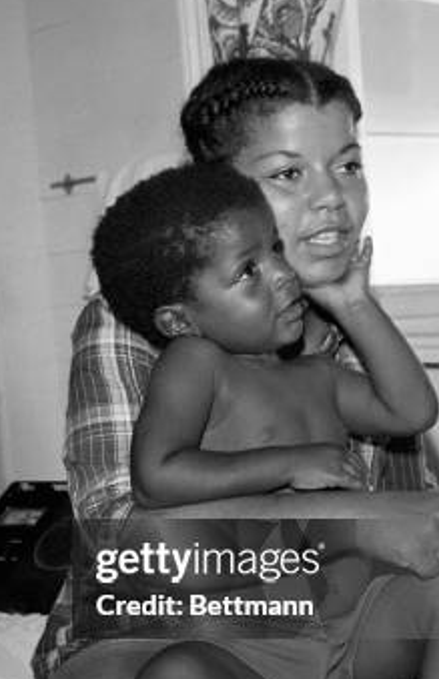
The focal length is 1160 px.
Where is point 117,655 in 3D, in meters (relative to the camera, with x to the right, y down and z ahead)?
(-0.09, 0.28, 1.03)

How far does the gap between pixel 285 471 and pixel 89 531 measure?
22cm

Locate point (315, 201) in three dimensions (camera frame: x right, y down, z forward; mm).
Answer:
(99, -142, 1203)

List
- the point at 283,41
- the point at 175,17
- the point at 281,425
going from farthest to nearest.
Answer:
the point at 175,17 → the point at 283,41 → the point at 281,425

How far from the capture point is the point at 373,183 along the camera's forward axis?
2239 millimetres

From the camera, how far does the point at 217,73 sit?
126cm

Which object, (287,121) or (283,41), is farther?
(283,41)

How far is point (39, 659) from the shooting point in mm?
1183

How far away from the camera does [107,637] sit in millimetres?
1059

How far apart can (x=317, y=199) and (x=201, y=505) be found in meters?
0.37

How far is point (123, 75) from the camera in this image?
2.58 metres

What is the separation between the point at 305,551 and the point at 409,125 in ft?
4.92

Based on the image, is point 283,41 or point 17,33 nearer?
point 283,41

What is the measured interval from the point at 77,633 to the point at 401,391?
40cm

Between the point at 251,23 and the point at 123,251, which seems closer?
the point at 123,251

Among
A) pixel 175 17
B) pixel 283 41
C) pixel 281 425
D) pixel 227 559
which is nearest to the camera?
pixel 227 559

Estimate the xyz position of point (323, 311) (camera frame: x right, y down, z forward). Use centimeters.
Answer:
(11, -3, 124)

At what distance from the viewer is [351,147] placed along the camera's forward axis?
1.21 metres

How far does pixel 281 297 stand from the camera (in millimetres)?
1144

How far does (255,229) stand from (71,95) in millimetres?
1677

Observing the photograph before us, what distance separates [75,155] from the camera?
272cm

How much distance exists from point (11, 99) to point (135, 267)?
1.71 meters

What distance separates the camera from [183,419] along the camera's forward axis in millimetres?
1055
